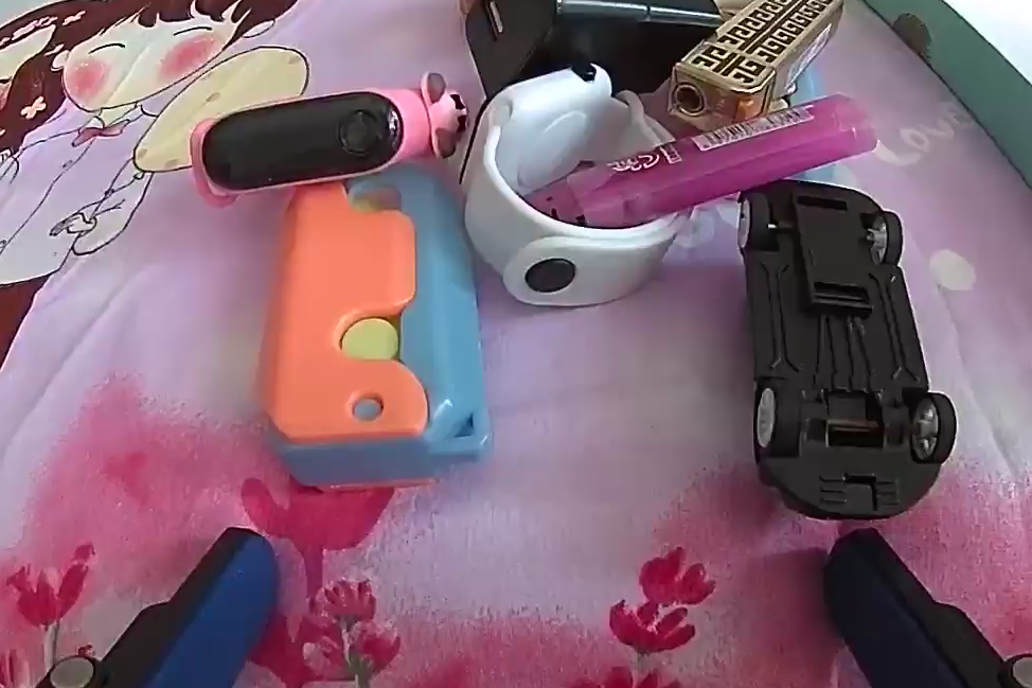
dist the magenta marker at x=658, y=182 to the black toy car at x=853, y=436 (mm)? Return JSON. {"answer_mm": 61}
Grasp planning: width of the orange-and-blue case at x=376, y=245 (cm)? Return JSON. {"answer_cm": 4.0}
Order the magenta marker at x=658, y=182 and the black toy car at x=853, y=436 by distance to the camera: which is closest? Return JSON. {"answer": "black toy car"}
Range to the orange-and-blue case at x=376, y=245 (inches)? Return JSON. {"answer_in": 4.8}
